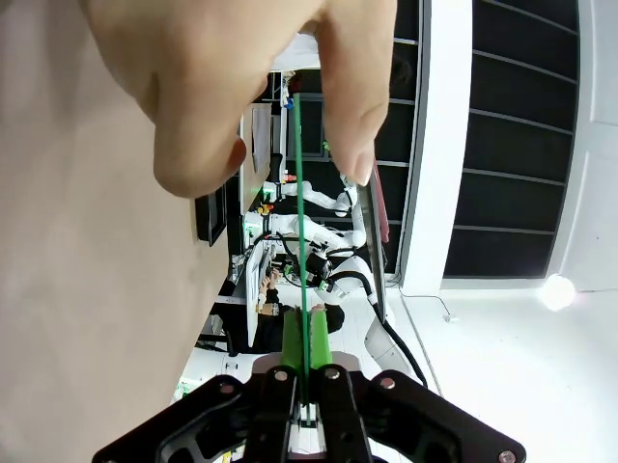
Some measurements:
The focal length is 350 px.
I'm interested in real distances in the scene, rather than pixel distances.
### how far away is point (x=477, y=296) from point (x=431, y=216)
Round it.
A straight line from point (x=431, y=216) to point (x=477, y=296) would be 1.5 meters long.

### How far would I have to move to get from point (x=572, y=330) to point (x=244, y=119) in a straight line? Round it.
Measured in 3D, the distance from point (x=572, y=330) to point (x=244, y=119) is 5.1 meters.

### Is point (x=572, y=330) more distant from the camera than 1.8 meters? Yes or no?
yes

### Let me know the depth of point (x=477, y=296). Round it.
Point (x=477, y=296) lies at roughly 4.9 meters from the camera.

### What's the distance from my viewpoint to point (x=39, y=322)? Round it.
The camera is separated from point (x=39, y=322) by 0.2 meters.

